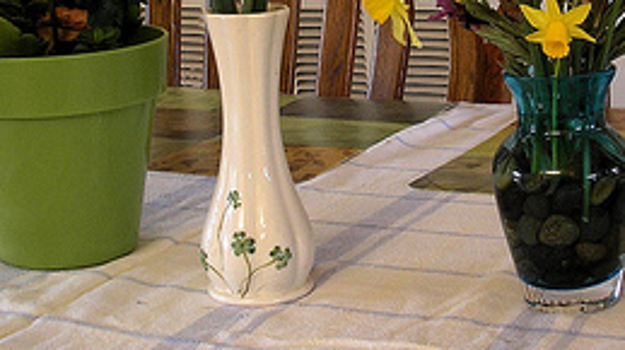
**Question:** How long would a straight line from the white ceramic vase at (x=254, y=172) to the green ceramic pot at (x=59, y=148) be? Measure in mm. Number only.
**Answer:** 132

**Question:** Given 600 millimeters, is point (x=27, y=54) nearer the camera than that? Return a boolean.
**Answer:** false

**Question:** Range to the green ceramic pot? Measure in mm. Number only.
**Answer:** 1135

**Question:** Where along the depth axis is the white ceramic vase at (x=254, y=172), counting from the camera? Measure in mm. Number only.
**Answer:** 1099

